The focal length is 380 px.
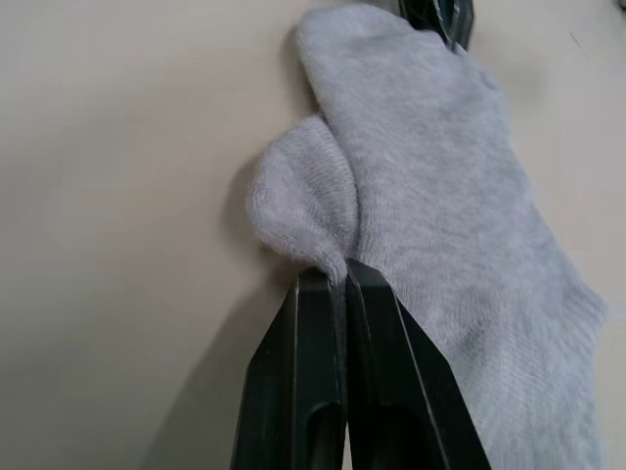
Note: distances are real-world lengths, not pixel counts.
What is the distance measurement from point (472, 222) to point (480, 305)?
0.087ft

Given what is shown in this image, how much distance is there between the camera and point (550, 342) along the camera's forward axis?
0.373ft

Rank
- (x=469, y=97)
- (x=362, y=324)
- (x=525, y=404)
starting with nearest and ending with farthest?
1. (x=362, y=324)
2. (x=525, y=404)
3. (x=469, y=97)

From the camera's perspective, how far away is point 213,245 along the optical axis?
96 mm

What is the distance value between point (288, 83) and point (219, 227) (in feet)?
0.199

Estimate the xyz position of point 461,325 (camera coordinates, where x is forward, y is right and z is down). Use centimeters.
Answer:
(10.9, 4.2, 2.7)

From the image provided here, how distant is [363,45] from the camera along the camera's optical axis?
135mm

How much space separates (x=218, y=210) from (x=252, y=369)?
4.9cm

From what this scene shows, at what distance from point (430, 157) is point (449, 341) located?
0.189ft

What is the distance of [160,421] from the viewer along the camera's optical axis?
7.8 centimetres

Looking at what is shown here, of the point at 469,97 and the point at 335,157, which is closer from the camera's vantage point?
the point at 335,157

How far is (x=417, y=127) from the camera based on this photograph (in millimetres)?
128

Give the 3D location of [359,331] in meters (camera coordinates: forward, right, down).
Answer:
(0.069, 0.008, 0.018)

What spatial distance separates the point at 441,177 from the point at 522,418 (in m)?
0.072

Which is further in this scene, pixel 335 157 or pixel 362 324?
pixel 335 157

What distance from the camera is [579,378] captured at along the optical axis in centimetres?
11.1

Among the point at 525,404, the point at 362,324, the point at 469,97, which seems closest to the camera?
the point at 362,324

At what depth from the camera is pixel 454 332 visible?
0.108 m

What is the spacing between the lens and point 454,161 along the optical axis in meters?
0.128

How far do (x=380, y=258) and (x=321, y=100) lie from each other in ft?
0.174

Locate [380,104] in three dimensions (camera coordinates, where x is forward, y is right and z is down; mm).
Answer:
(125, 22, -41)

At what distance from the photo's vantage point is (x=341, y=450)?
6.2 centimetres

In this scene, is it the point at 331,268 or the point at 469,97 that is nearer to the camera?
the point at 331,268
